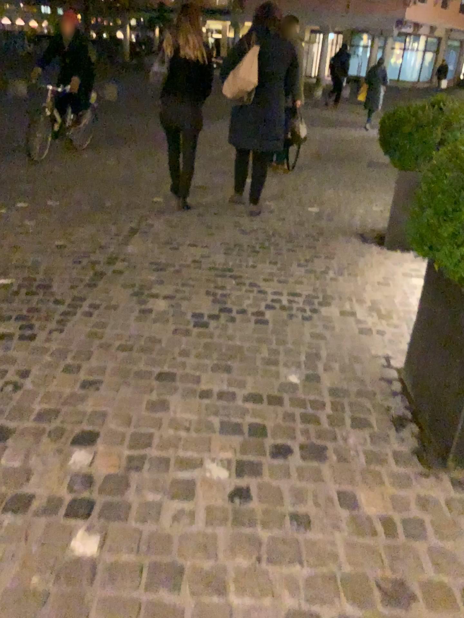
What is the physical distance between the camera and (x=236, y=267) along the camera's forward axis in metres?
3.56

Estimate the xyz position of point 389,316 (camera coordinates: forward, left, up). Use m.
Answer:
(2.96, -0.91, -0.08)

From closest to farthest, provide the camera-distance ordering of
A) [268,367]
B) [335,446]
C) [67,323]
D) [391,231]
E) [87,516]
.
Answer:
[87,516], [335,446], [268,367], [67,323], [391,231]

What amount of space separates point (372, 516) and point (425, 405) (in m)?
0.55

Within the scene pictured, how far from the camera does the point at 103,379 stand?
222cm

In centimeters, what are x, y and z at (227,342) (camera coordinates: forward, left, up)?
(257, 2, -20)

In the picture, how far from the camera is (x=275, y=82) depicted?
171 inches

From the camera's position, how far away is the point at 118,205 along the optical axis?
485 centimetres

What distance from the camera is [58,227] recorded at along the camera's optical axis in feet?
13.7

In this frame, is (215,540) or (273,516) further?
(273,516)

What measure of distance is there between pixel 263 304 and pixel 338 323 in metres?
0.45

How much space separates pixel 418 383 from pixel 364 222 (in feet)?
9.90

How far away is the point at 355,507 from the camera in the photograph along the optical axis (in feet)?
5.35

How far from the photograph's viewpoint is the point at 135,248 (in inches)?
150

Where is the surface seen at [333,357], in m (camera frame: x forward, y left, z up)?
(2.51, -0.50, -0.27)

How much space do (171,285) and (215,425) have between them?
141cm

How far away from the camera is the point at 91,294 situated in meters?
3.02

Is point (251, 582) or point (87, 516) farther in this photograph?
point (87, 516)

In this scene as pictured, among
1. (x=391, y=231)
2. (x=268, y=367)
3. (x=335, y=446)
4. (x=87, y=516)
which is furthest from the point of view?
(x=391, y=231)

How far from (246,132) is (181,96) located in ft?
2.19

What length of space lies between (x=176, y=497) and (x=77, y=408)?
62cm

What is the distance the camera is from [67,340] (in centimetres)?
251

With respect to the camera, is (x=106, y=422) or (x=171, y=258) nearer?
(x=106, y=422)
